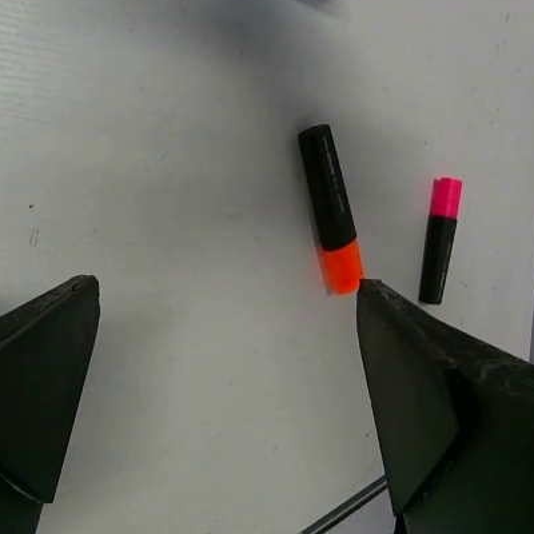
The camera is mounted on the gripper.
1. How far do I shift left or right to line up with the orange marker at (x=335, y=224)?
Just about 6.0 cm to the right.
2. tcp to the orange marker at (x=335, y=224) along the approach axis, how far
Around 12.2 cm forward.
